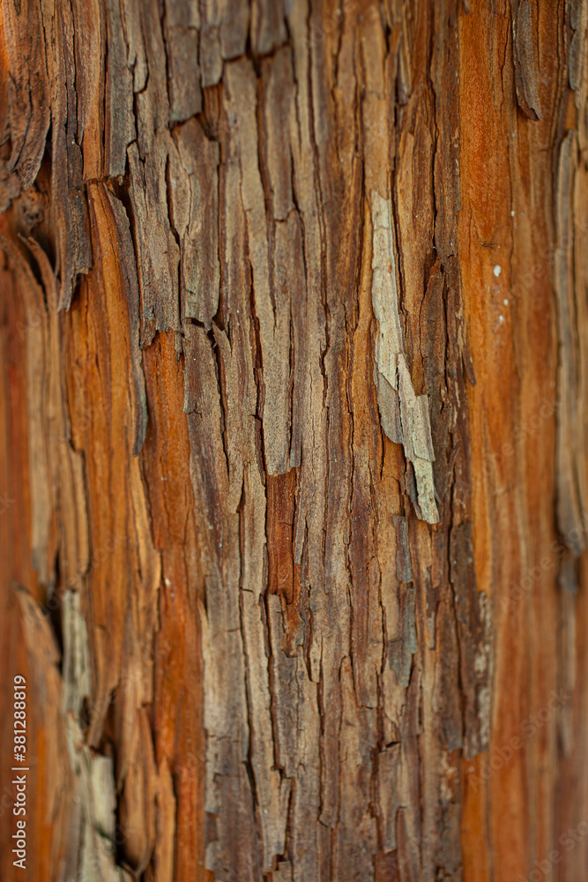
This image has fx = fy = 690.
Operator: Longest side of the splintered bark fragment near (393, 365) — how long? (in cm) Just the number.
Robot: 11.0
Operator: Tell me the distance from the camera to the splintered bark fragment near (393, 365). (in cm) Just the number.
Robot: 22.7
